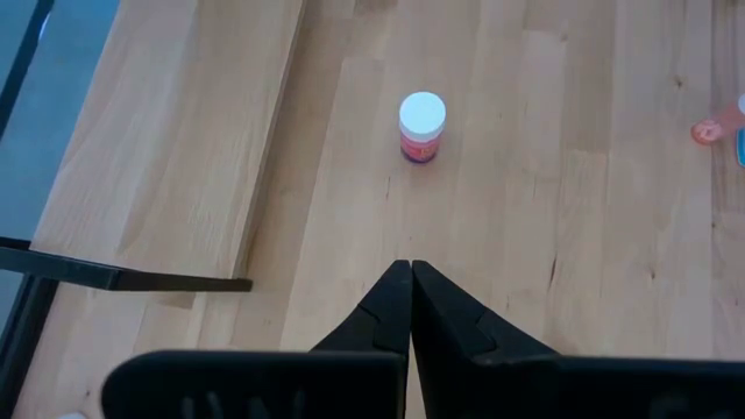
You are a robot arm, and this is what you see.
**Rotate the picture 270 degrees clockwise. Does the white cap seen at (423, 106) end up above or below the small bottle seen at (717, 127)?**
Below

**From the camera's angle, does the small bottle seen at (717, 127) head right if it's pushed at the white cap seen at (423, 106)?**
No

